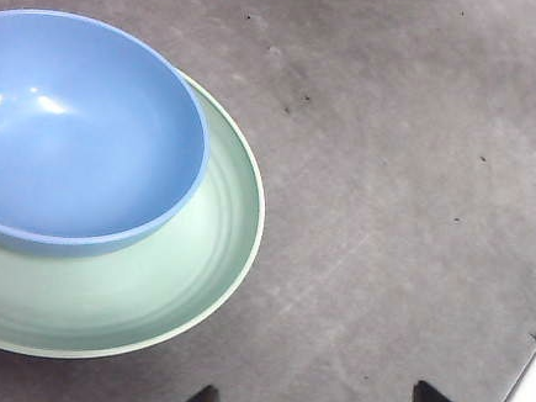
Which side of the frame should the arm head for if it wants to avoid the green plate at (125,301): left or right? right
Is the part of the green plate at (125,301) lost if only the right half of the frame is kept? yes
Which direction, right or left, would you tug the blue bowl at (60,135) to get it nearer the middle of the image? right
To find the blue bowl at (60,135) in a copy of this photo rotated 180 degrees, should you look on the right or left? right
